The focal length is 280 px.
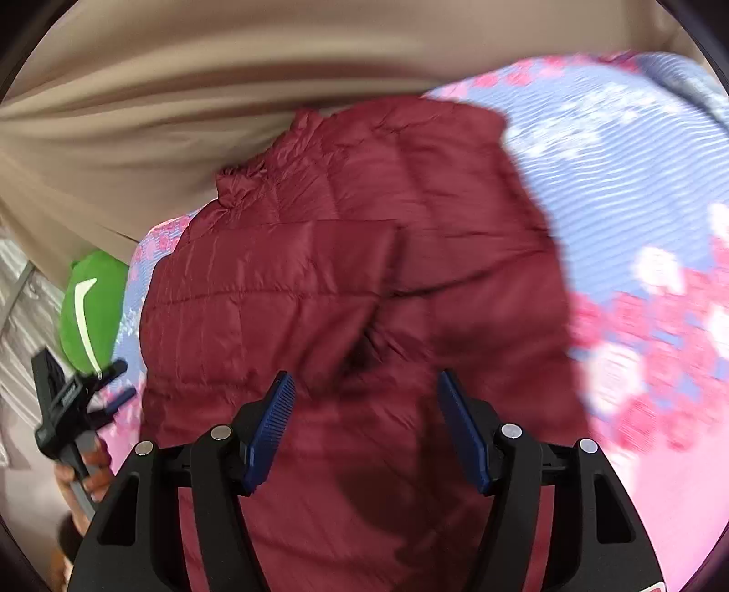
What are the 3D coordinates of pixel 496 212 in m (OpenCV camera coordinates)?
(0.083, -0.060, 0.158)

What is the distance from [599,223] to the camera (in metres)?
0.134

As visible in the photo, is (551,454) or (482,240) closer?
(551,454)

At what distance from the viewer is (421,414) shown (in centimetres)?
13.5

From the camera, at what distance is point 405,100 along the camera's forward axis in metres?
0.225

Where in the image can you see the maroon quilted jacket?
(346, 283)

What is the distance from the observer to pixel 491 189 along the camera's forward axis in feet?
0.532

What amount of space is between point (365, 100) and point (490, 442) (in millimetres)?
342

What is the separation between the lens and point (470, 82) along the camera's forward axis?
0.225 metres

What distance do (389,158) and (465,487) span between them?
226mm

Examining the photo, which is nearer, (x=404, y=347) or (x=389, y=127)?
(x=404, y=347)

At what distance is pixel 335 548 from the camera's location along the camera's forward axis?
4.30 inches

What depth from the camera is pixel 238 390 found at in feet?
0.656

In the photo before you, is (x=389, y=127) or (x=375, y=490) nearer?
(x=375, y=490)

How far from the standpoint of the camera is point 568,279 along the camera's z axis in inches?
5.29

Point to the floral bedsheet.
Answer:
(647, 237)

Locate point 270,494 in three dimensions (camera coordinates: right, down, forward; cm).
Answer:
(-5.8, 11.6, 14.0)

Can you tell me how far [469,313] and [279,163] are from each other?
26.9 centimetres

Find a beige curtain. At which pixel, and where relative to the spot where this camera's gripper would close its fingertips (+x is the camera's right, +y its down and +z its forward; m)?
(182, 114), offset (-0.218, -0.265, 0.094)

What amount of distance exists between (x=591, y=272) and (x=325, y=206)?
0.651 ft
